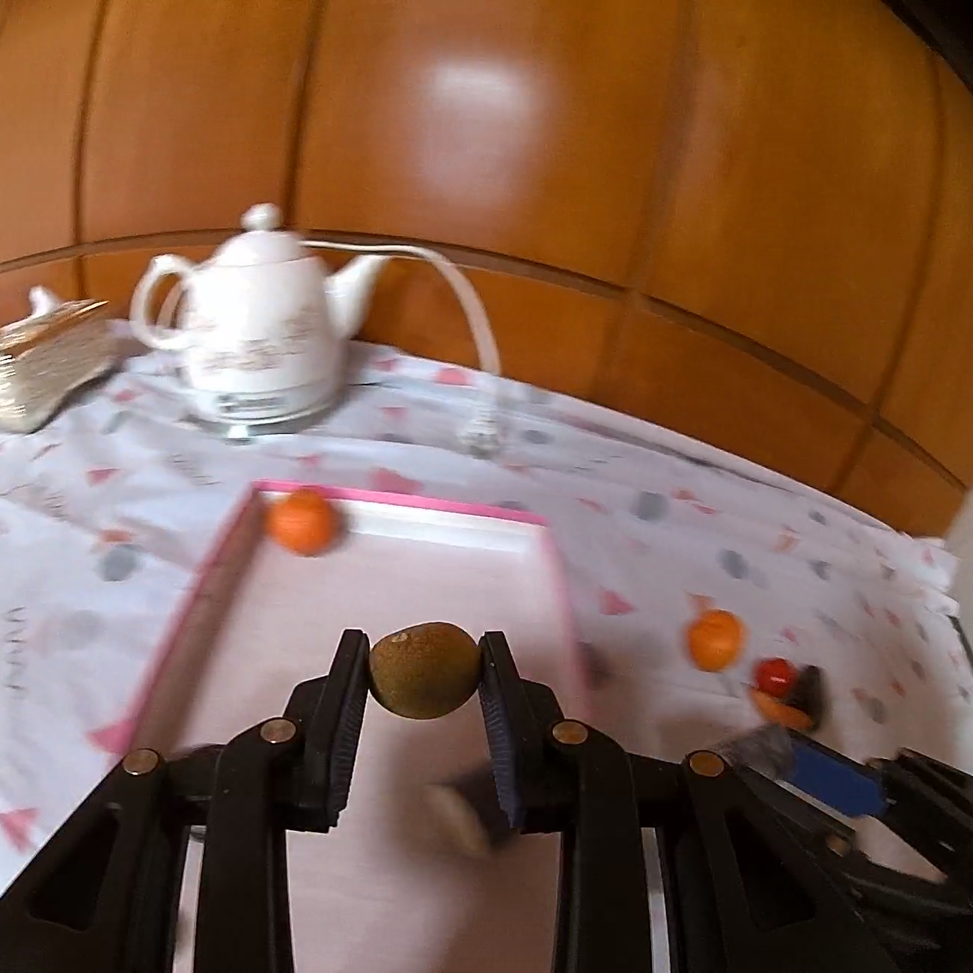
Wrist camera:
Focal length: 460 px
[request] If the robot picked up the golden tissue box seen at (39, 364), which horizontal direction would it need to carry it to reach the small orange fruit seen at (304, 519)?
[reply] Right.
[request] The white teapot doesn't move. Which way, right or left, does the brown-green round fruit seen at (422, 668) need to travel in the image to reach it?
[reply] Left.
[request] If the pink-rimmed tray seen at (402, 510) marks the destination, how far should the white teapot seen at (264, 329) travel left/right, up/down and forward/back as the camera sees it? A rough figure will do.
[reply] Right 11 centimeters / down 14 centimeters / back 4 centimeters.
